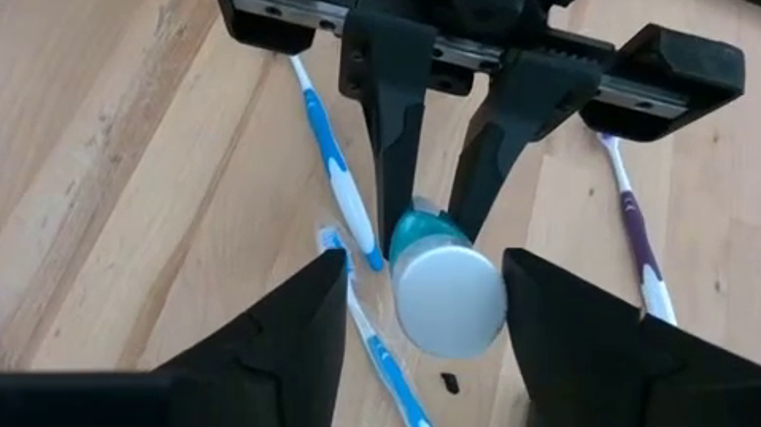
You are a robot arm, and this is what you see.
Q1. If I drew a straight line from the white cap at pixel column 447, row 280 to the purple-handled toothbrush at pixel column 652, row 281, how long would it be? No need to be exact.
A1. The distance is about 27 centimeters.

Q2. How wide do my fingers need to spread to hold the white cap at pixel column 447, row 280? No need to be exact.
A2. My estimate is 2 centimeters.

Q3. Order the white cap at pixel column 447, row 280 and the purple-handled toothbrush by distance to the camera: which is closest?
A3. The white cap sits closer.

